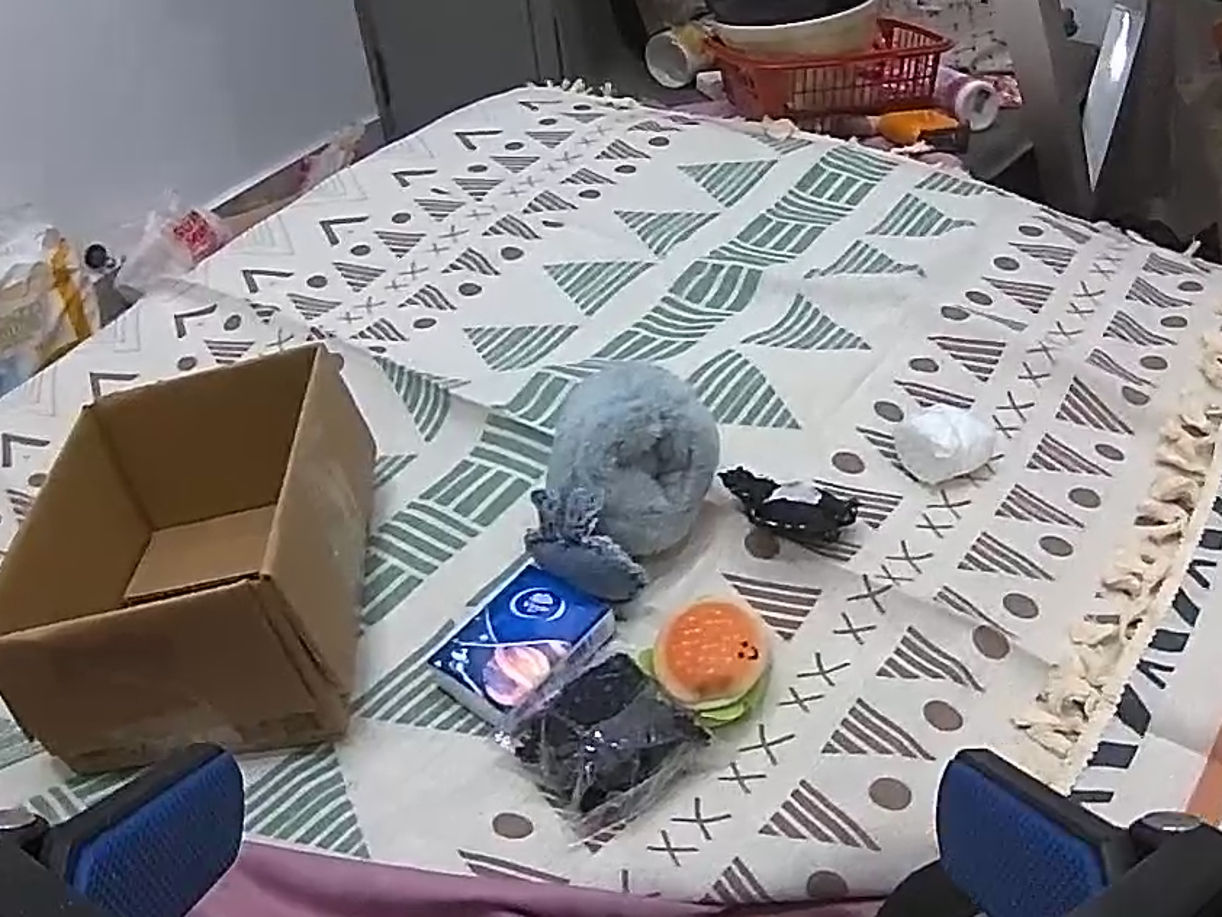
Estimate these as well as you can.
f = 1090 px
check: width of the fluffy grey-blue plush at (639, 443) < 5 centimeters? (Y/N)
N
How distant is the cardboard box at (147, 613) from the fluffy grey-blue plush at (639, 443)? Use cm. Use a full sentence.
The vector from the fluffy grey-blue plush at (639, 443) to the cardboard box at (147, 613) has a length of 22.3 centimeters.
